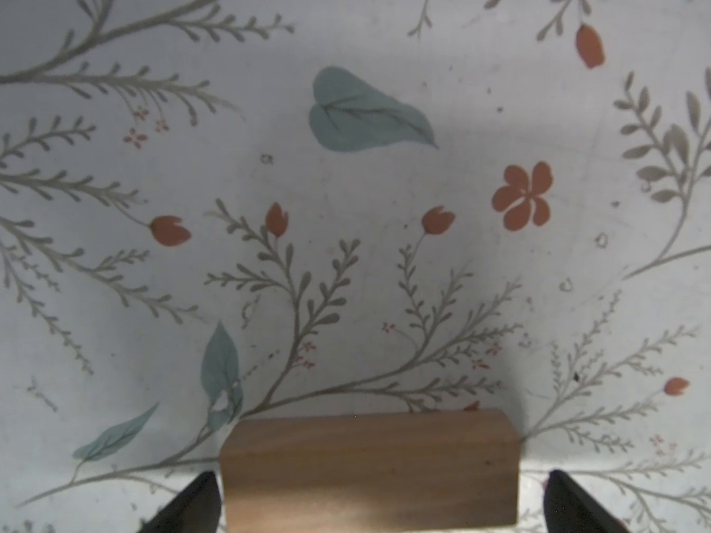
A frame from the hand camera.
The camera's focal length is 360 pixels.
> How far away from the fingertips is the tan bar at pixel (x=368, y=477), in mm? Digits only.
7
